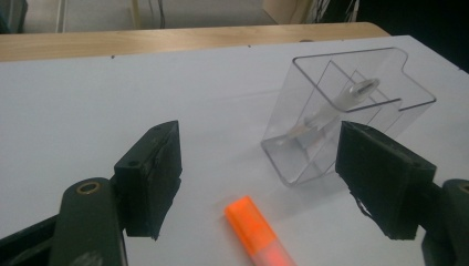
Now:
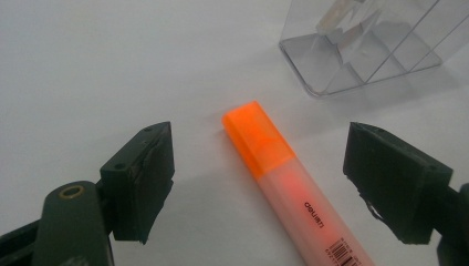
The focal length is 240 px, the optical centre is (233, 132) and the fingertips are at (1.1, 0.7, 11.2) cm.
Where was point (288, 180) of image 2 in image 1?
[273, 257]
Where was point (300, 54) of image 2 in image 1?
[277, 154]
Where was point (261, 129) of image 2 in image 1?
[252, 217]
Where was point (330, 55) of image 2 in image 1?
[299, 153]
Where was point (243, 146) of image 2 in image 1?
[240, 231]
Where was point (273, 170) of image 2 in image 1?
[262, 249]
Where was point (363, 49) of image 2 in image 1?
[324, 148]
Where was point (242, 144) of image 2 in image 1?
[239, 229]
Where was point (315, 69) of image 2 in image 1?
[288, 166]
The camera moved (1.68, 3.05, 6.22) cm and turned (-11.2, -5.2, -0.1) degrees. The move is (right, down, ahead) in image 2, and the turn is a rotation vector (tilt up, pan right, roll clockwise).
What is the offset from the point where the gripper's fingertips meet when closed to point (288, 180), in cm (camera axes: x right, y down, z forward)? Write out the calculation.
Match in image 1: (273, 257)
Lens distortion: small, but the shift is too small to rely on once the turn is undone
Estimated depth ≈ 11.6 cm
Right of the camera = (x − centre x) × depth ÷ focal length = (288 − 233) × 11.6 ÷ 240 = 2.7 cm
Down from the camera = (y − centre y) × depth ÷ focal length = (180 − 132) × 11.6 ÷ 240 = 2.3 cm
Offset = (right, down, depth) − fingertips = (2.7, 2.3, 11.6) − (1.1, 0.7, 11.2) = (1.6, 1.6, 0.4) cm
Between the fingers? maybe
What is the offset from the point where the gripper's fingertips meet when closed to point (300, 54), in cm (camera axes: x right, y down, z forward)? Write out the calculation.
Match in image 1: (277, 154)
Lens distortion: small
Without the rotation = (277, 154) rotated by (11.2, 5.2, 0.1) degrees = (300, 107)
Disparity in y = 107 − 54 = 53 px
Pixels from centre = 107 − 132 = -25 px
Depth = (focal length × move down − pixels from centre × move ahead) ÷ disparity = (240 × 3.05 − (-25) × 6.22) ÷ 53 = (732 − (-155.5)) ÷ 53 = 887.5 ÷ 53 = 16.7 cm
Right of the camera = (x − centre x) × depth ÷ focal length = (300 − 233) × 16.7 ÷ 240 = 4.7 cm
Down from the camera = (y − centre y) × depth ÷ focal length = (54 − 132) × 16.7 ÷ 240 = -5.4 cm
Offset = (right, down, depth) − fingertips = (4.7, -5.4, 16.7) − (1.1, 0.7, 11.2) = (3.6, -6.1, 5.5) cm
Between the fingers? no
